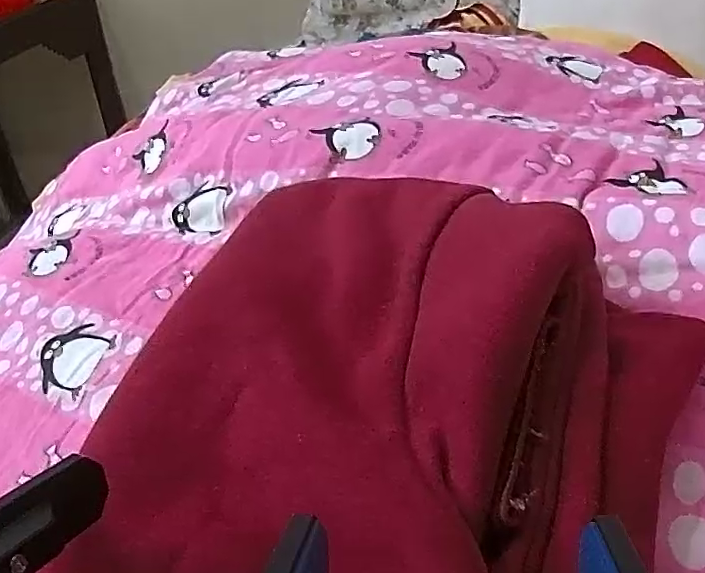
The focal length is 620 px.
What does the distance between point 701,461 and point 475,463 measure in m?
0.096

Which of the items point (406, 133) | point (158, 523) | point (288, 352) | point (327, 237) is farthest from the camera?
point (406, 133)

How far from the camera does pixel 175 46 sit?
1634mm

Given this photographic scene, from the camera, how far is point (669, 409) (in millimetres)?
184

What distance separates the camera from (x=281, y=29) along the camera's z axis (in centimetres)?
145.9

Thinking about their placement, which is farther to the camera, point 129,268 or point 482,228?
point 129,268

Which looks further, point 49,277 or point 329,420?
point 49,277

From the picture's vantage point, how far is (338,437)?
0.171 m

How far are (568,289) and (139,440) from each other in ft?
0.468

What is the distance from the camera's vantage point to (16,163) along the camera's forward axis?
2195 mm

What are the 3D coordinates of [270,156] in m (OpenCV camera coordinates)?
(-0.054, -0.085, 0.396)

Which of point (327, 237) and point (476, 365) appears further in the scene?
point (327, 237)

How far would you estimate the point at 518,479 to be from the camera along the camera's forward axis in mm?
148

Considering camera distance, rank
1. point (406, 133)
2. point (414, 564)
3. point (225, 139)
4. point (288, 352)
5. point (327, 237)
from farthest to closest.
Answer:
point (225, 139) → point (406, 133) → point (327, 237) → point (288, 352) → point (414, 564)

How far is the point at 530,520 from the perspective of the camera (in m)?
0.140

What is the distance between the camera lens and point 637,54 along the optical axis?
0.642m

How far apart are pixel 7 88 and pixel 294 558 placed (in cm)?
243.0

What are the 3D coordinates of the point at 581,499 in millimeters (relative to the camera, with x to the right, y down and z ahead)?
(57, 53, 140)

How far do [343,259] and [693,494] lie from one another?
0.514ft

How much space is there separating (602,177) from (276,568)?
29.6 cm

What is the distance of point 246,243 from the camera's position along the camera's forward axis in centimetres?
26.8

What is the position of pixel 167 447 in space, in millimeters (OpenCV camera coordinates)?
(-59, 48, 183)

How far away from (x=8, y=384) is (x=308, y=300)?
0.214 meters
